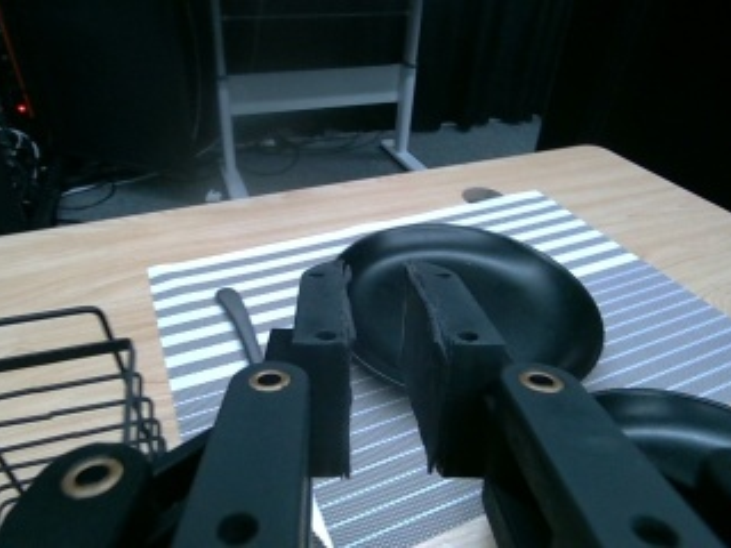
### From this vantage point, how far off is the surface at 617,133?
1.5 m

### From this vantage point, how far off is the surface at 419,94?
2.3 m

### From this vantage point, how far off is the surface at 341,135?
2.3 m

